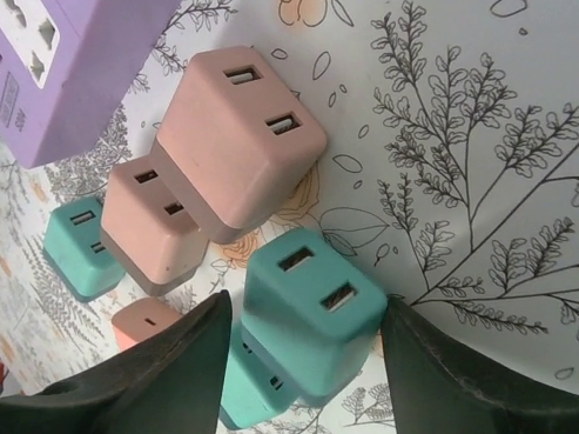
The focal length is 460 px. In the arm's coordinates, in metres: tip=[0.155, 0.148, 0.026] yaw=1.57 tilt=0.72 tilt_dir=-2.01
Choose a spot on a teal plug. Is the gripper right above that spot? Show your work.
Teal plug: pixel (314, 295)
Where the gripper would land: (305, 306)
Error right in the image: about 0.007 m
Error up in the image: about 0.012 m
Image right, in the arm's axes = (cos(yaw), sin(yaw)) = (cos(1.57), sin(1.57)) = (0.001, 1.000)
Image up, in the arm's axes = (-sin(yaw), cos(yaw)) = (-1.000, 0.001)
Move = error right * image right + error up * image up = 0.007 * (0.001, 1.000) + 0.012 * (-1.000, 0.001) = (-0.012, 0.007) m
New position = tip + move = (0.155, 0.148) + (-0.012, 0.007) = (0.143, 0.155) m
Length of the move = sqrt((-0.012)^2 + 0.007^2) = 0.014 m
Lined up (within 0.02 m)? 0.014 < 0.02, so yes
